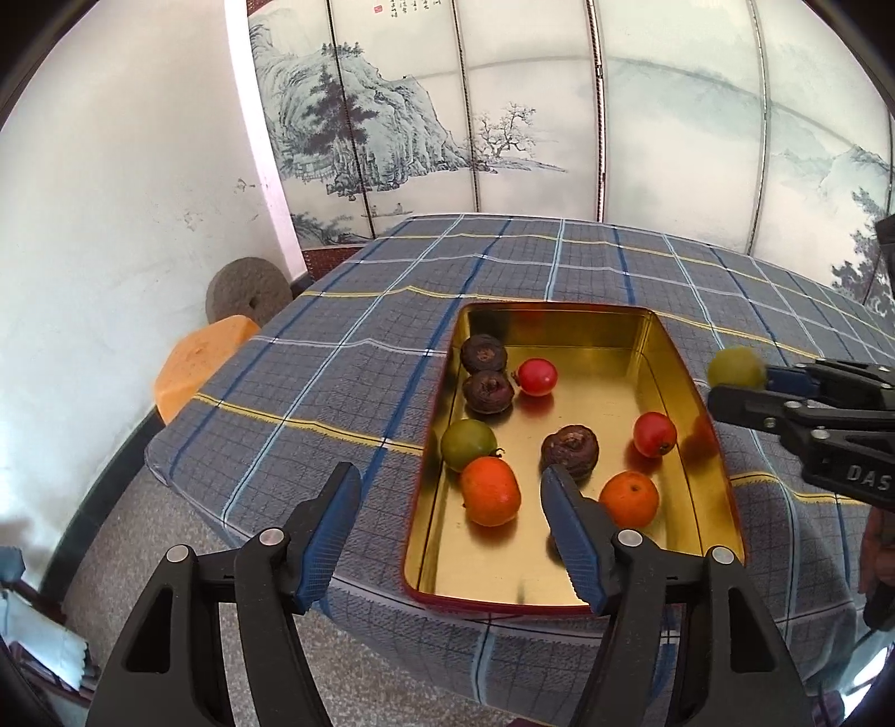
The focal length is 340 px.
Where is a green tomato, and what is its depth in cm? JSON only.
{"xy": [467, 440], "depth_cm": 20.8}
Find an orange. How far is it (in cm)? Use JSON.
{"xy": [492, 498], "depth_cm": 17.5}
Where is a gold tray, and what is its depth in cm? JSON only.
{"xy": [616, 359], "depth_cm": 29.0}
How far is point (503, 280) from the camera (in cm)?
42.9
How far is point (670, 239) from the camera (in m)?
0.521
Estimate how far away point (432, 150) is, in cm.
107.8
